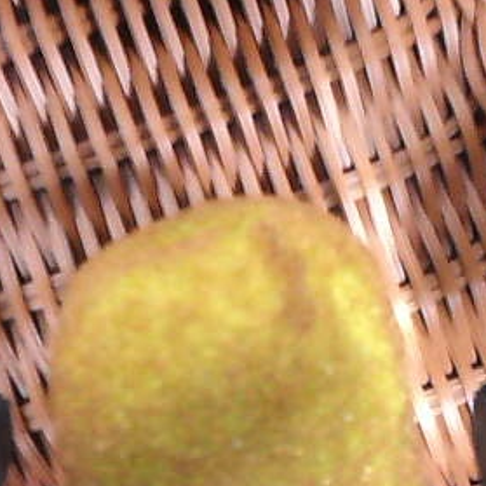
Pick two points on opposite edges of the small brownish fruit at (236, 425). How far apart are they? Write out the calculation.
Physical size ≈ 4.9 cm
Opposite edges: (56, 450), (410, 401)
Size in the image = √((410 − 56)² + (450 − 401)²) = 357 px
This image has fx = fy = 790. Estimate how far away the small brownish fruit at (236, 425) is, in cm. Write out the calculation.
Distance = focal length × physical size ÷ size in the image = 790 × 4.9 ÷ 357 = 10.8 cm
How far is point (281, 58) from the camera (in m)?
0.148
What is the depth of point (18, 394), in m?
0.151
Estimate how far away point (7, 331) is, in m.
0.149
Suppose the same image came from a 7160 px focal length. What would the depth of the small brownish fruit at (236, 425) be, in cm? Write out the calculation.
Distance = focal length × physical size ÷ size in the image = 7160 × 4.9 ÷ 357 = 98.3 cm
